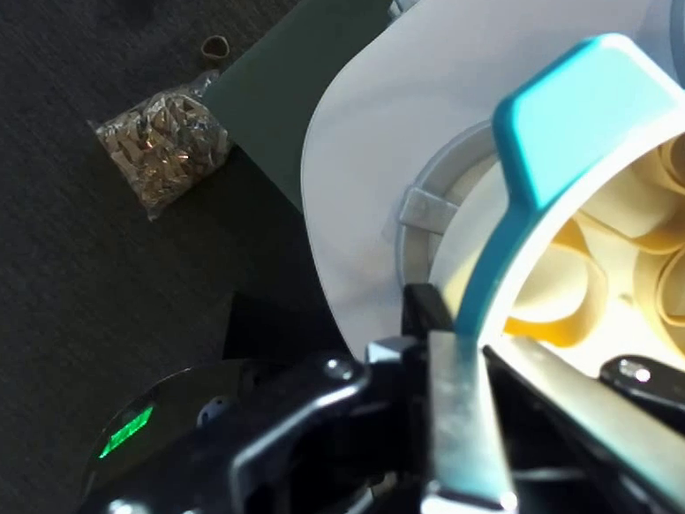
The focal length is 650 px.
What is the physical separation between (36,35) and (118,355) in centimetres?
56.9

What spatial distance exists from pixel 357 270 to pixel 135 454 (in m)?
0.67

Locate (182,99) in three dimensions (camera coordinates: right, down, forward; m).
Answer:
(-0.257, -0.252, 1.022)

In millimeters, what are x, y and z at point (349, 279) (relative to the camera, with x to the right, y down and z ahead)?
(3, 11, 314)

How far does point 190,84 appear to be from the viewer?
106.6cm

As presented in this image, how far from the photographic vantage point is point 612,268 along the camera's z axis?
181 mm

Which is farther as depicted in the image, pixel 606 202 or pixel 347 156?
pixel 347 156

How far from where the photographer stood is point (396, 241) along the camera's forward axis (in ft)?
1.02

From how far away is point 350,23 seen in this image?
690 mm

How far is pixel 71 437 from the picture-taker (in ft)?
3.95

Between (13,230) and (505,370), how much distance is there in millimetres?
1152

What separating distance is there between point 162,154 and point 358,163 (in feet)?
2.61

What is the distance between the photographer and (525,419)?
0.13 m

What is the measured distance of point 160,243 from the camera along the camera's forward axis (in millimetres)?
1140

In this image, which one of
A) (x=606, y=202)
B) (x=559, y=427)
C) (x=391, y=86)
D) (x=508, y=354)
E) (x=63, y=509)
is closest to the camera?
(x=559, y=427)

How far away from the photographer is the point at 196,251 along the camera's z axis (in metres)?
1.15

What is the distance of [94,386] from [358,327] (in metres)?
1.01

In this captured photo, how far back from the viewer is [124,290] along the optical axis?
115.3 cm

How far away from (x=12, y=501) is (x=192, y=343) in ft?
1.51

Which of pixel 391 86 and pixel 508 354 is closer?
pixel 508 354

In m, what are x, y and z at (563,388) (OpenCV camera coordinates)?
(0.039, 0.023, 0.116)

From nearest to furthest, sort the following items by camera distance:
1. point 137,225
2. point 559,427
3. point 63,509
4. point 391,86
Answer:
point 559,427, point 391,86, point 137,225, point 63,509
